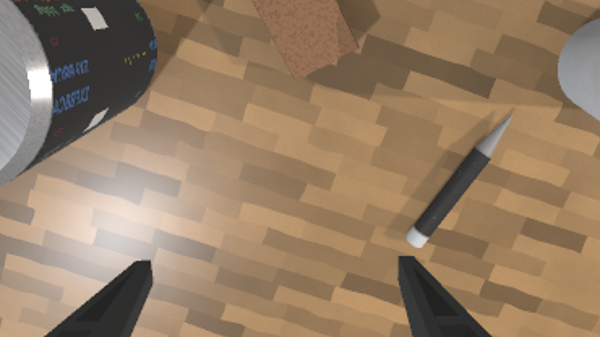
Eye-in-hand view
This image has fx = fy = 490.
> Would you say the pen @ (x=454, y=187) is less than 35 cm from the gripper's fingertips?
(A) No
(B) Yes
B
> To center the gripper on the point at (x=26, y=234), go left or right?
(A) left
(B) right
A
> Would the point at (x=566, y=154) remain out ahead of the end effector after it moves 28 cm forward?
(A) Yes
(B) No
B
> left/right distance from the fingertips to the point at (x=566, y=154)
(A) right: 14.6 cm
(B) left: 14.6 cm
A
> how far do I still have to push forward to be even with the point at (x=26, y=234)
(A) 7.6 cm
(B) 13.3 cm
B
